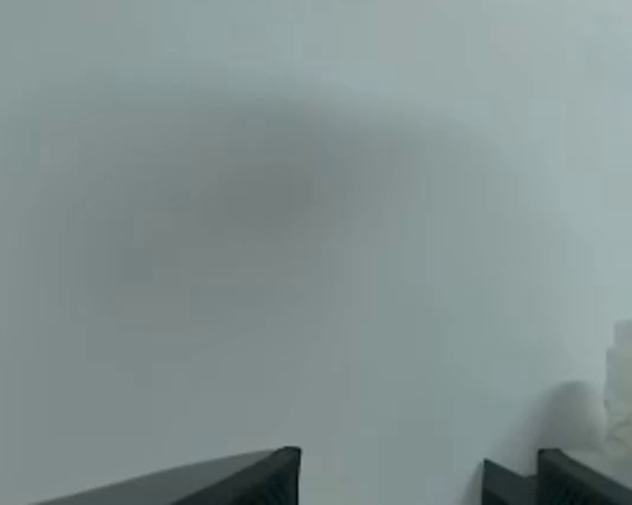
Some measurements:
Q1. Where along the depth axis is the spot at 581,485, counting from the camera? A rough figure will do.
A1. approx. 0.05 metres

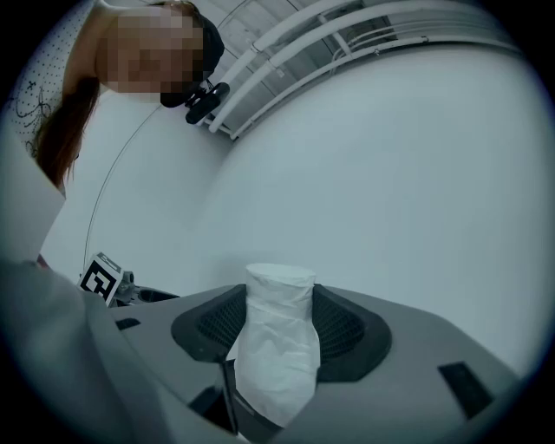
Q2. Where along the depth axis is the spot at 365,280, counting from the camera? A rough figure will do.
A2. approx. 0.16 metres

